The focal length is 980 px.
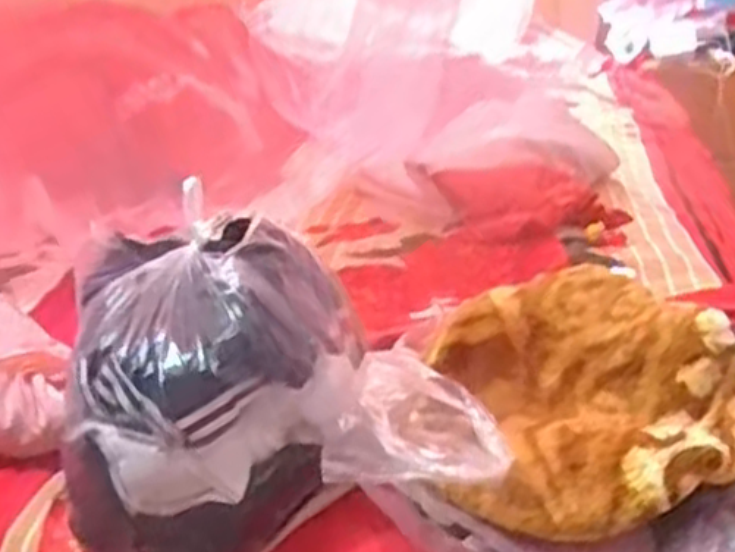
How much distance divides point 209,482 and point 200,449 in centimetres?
2.8

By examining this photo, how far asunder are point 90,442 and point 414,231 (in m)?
0.724

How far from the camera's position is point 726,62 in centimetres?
245.7

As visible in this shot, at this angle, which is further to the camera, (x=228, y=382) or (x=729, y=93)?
(x=729, y=93)

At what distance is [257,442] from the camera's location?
70.3 cm

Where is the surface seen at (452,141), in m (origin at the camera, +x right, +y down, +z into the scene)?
(0.121, -0.190, 1.398)

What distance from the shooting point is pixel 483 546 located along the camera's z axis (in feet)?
2.354

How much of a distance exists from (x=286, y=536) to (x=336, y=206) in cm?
88.3

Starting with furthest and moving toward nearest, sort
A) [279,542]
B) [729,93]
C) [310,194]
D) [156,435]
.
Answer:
[729,93]
[310,194]
[279,542]
[156,435]

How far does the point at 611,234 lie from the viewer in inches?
50.16

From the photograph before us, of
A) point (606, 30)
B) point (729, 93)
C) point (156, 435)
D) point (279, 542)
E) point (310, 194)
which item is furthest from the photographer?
point (606, 30)

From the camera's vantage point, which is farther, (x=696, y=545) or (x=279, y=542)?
(x=279, y=542)

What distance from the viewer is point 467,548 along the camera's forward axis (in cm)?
70.0

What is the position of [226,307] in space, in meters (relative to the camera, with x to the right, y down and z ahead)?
(-0.102, 0.023, 0.713)

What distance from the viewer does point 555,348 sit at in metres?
0.811

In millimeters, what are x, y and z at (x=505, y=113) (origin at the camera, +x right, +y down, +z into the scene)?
(198, -233, 1416)

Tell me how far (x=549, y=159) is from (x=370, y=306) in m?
0.458

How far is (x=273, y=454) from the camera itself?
70.8 centimetres

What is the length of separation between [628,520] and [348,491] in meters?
0.222

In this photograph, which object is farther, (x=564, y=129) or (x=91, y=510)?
(x=564, y=129)

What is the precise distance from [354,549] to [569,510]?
6.62 inches

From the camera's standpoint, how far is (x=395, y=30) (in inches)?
57.52

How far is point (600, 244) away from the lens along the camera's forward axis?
1228 mm
